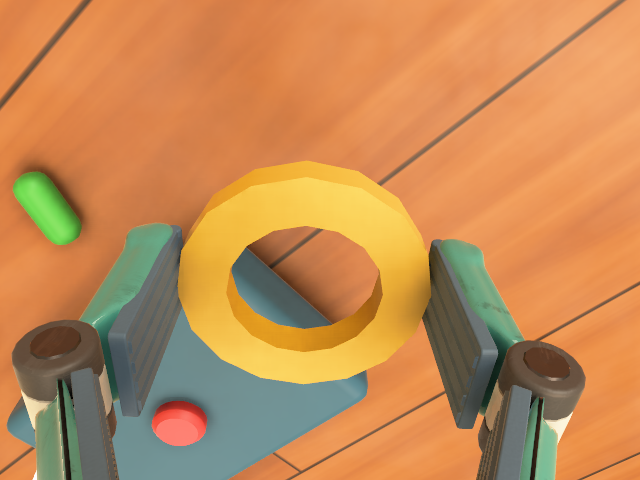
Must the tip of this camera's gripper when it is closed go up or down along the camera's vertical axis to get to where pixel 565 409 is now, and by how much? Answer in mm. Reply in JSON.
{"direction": "down", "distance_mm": 19}

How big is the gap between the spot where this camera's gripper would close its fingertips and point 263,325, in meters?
0.023

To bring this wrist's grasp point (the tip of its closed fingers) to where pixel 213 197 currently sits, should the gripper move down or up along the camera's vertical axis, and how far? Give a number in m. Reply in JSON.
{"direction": "up", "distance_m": 0.024}

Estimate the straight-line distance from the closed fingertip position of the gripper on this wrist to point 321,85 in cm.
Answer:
10.2

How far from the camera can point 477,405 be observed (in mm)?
110

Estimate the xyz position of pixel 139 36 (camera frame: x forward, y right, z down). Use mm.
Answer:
(194, -69, -78)

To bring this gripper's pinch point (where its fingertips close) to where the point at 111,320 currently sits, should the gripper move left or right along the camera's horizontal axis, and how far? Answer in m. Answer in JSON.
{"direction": "left", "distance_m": 0.039}

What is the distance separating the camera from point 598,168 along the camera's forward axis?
22.4 centimetres

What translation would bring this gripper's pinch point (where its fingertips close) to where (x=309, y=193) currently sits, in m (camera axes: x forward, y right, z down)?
(-0.015, 0.001, -0.024)

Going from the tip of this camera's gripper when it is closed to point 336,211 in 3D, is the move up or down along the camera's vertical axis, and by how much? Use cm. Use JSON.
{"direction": "up", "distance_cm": 2.0}

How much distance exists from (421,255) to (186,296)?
63 millimetres

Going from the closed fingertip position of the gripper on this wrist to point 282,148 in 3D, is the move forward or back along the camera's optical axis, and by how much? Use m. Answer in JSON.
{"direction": "forward", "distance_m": 0.082}

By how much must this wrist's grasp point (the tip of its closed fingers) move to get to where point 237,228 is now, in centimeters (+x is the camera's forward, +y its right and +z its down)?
(-1.0, -1.6, -1.6)

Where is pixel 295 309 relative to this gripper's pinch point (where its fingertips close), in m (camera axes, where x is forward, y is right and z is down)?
(0.102, -0.008, 0.019)

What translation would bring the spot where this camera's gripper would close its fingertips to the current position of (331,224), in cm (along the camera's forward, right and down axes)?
(-1.0, 0.7, -1.7)

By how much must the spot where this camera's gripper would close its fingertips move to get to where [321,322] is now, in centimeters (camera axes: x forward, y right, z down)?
(11.6, 0.5, 2.8)

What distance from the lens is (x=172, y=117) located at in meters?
0.211

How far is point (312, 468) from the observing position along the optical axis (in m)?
0.332

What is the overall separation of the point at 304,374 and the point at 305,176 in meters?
0.064

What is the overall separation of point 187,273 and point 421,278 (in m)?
0.061
